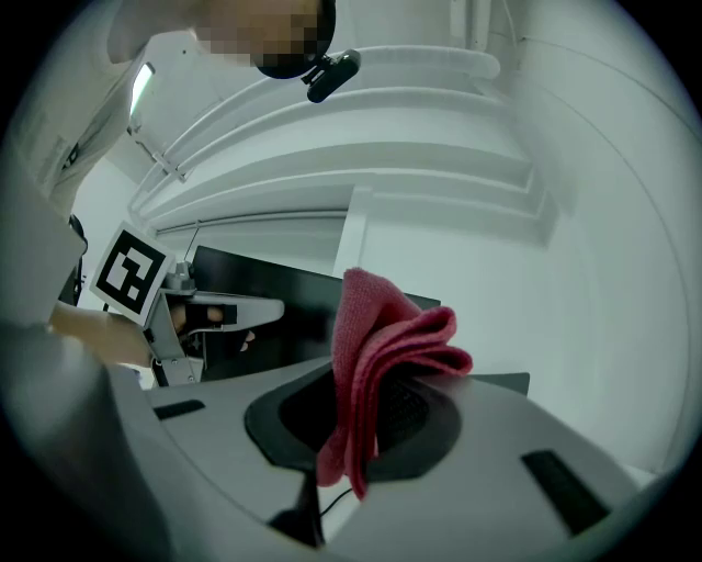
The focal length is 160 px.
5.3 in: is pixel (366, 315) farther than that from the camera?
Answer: No.
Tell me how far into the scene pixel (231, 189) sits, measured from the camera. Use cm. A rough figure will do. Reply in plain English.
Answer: From the lens, pixel (231, 189) is about 106 cm away.
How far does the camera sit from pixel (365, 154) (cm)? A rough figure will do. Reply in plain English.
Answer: In this image, the depth of pixel (365, 154) is roughly 75 cm.
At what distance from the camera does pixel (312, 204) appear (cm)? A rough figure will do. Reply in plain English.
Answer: Relative to the camera, pixel (312, 204) sits at a depth of 95 cm.
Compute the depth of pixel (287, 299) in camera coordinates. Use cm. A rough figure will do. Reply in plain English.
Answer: The estimated depth of pixel (287, 299) from the camera is 31 cm.
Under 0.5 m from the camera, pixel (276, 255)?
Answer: No.
